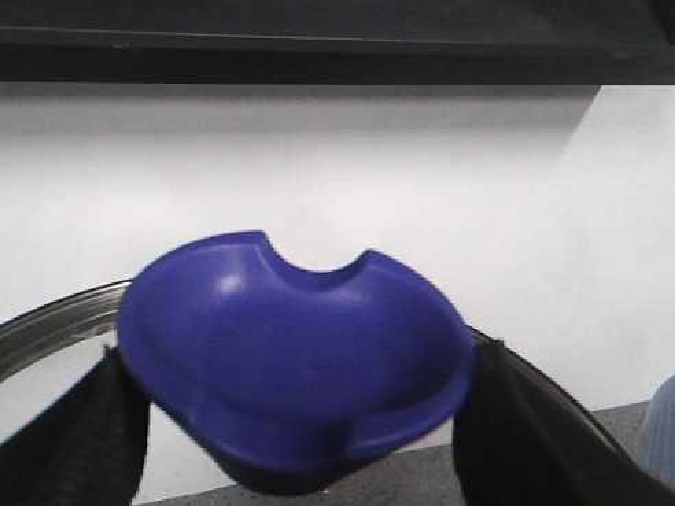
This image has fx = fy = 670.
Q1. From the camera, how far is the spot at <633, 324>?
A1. The spot at <633, 324> sits about 56.2 centimetres away.

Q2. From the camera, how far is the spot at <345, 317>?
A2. The spot at <345, 317> sits about 12.7 centimetres away.

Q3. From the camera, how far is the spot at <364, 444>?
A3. The spot at <364, 444> sits about 9.7 centimetres away.

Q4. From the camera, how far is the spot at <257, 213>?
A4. The spot at <257, 213> sits about 38.7 centimetres away.

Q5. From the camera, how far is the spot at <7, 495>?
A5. The spot at <7, 495> sits about 7.0 centimetres away.

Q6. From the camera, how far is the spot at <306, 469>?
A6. The spot at <306, 469> sits about 9.7 centimetres away.

